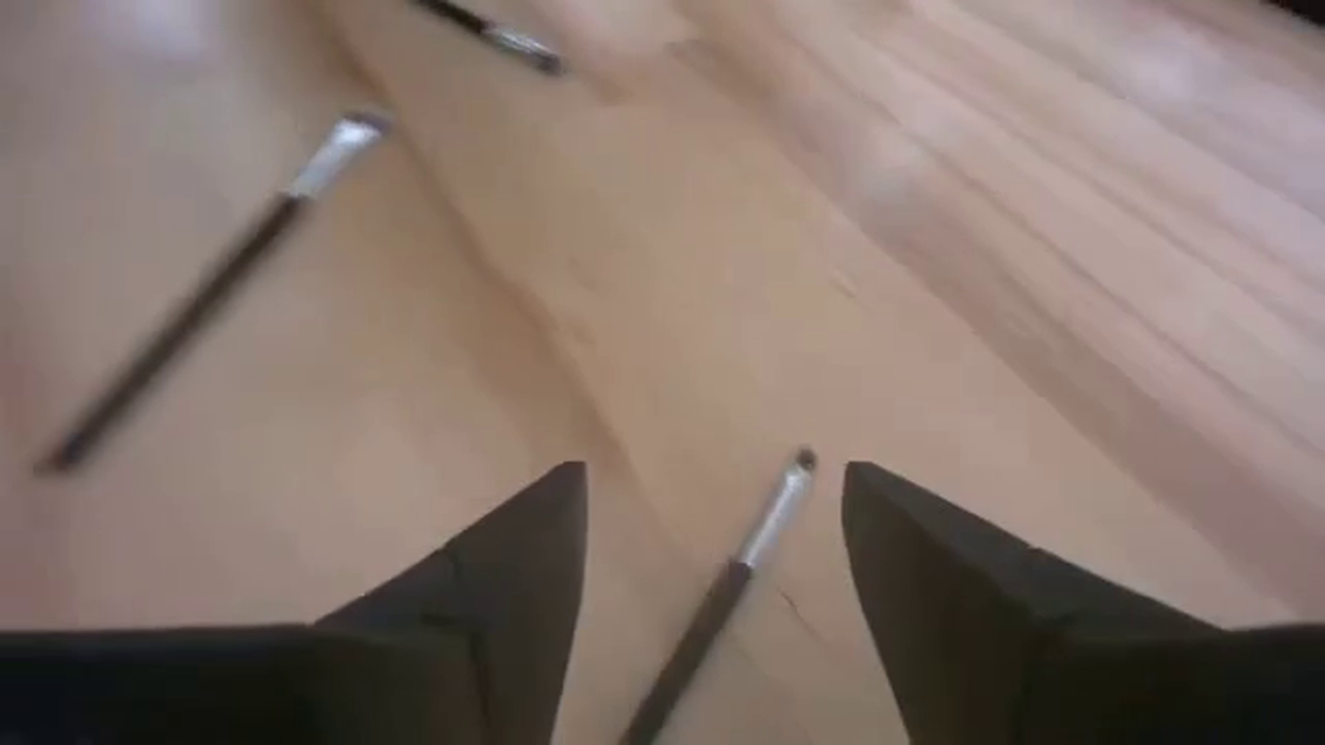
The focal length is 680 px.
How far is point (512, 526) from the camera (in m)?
0.078
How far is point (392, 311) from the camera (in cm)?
19.9
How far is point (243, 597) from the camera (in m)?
0.152
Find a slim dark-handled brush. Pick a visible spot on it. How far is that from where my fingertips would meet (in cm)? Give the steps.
Where the fingertips would meet: pixel (721, 489), depth ≈ 10.9 cm
Slim dark-handled brush: pixel (361, 127), depth ≈ 24.7 cm
Forward = object depth − fingertip depth = 24.7 − 10.9 = 13.8 cm
Right of the fingertips ≈ -11.9 cm
Down from the fingertips ≈ -11.0 cm
Total distance = √(forward² + right² + down²) = √(13.8² + (-11.9)² + (-11.0)²) = 21.3 cm
